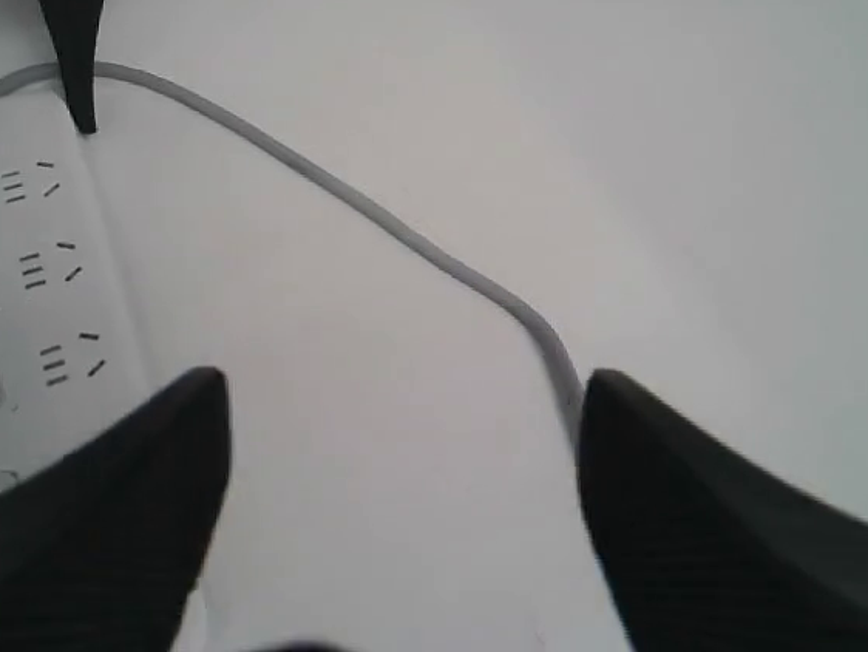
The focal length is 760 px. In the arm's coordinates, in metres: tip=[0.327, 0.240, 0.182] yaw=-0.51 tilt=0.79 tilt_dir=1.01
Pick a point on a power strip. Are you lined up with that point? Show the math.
Power strip: pixel (37, 359)
Going straight down, the gripper lands at: (360, 550)
Offset right in the picture ≈ -0.127 m
Offset up in the picture ≈ 0.067 m
Picture right, in the arm's axes = (cos(yaw), sin(yaw)) = (cos(-0.51), sin(-0.51)) = (0.873, -0.488)
Picture up, in the arm's axes = (-sin(yaw), cos(yaw)) = (0.488, 0.873)
Move = offset right × picture right + offset up × picture up = -0.127 × (0.873, -0.488) + 0.067 × (0.488, 0.873) = (-0.078, 0.120) m
New position = tip + move = (0.327, 0.240) + (-0.078, 0.120) = (0.249, 0.360) m
Length of the move = √((-0.078)² + 0.120²) = 0.143 m
Lined up (within 0.02 m)? 0.143 ≥ 0.02, so no
